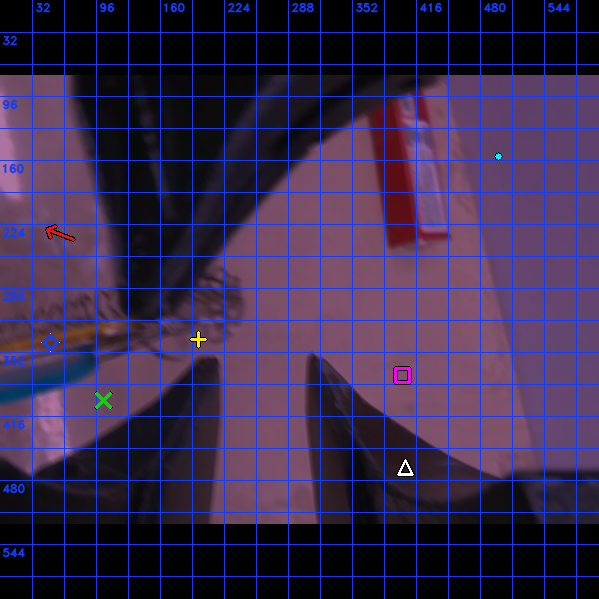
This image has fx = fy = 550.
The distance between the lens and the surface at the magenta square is 56.9 centimeters.
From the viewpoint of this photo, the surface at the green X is 40.0 centimeters away.
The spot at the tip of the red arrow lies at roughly 39.6 centimeters from the camera.
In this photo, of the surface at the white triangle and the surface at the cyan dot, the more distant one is the surface at the cyan dot.
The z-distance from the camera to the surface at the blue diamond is 18.8 centimeters.
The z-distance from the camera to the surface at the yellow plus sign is 45.0 centimeters.
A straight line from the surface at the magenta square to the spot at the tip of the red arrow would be 36.4 centimeters long.
